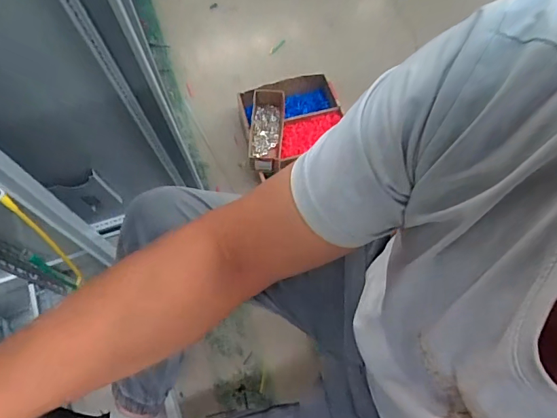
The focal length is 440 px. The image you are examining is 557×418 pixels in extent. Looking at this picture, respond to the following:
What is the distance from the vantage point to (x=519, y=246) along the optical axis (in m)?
0.238

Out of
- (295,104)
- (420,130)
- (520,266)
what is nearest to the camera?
(520,266)

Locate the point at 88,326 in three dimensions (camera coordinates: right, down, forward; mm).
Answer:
(-132, 82, 305)

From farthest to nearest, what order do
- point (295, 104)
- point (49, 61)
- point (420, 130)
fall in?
point (295, 104) → point (49, 61) → point (420, 130)

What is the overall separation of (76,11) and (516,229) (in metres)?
0.541

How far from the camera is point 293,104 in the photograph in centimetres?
142.8

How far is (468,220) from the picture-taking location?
0.255 metres

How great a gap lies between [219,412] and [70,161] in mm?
695

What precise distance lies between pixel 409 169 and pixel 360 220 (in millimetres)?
59

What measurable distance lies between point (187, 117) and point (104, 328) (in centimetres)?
132.8

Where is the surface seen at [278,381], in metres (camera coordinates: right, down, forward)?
(0.001, 0.444, 1.131)

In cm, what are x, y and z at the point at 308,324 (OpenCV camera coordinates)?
(4.5, 17.3, 65.8)

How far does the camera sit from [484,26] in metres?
0.245

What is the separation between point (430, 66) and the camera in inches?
10.46

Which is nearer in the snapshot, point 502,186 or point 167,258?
point 502,186

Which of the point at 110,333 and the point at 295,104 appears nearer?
the point at 110,333

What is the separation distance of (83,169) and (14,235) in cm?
18.4

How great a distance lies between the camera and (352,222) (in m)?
0.326

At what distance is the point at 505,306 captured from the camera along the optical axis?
0.823ft

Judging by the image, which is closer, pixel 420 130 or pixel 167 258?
pixel 420 130

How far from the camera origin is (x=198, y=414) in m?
1.083

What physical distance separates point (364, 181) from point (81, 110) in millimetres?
607

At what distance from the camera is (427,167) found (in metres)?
0.270
